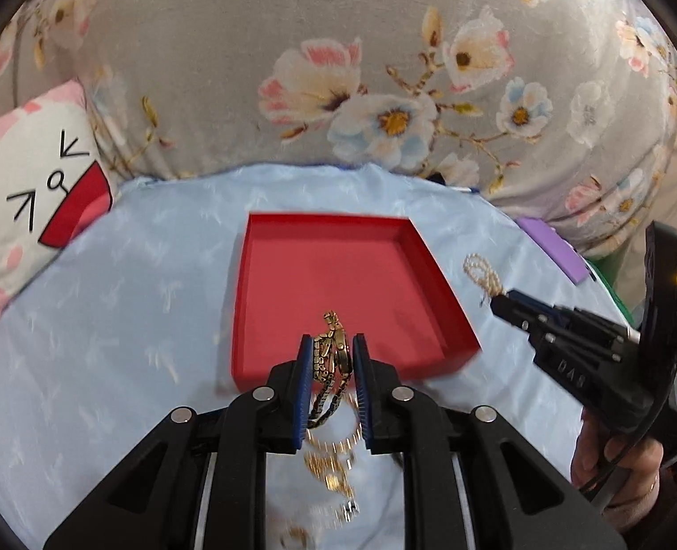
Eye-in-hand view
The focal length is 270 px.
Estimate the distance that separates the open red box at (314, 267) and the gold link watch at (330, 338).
approximately 9.9 inches
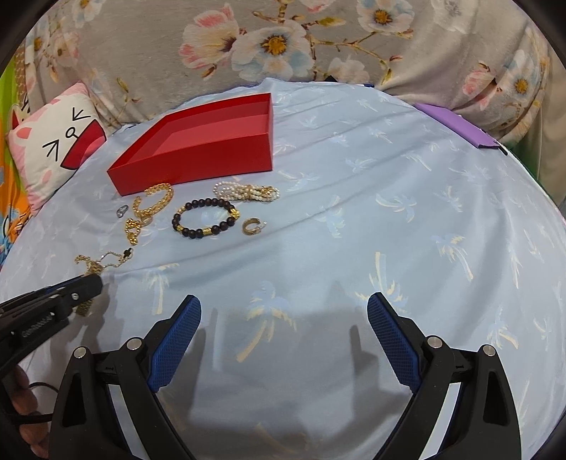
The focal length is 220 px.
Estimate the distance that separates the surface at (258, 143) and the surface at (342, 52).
approximately 19.3 inches
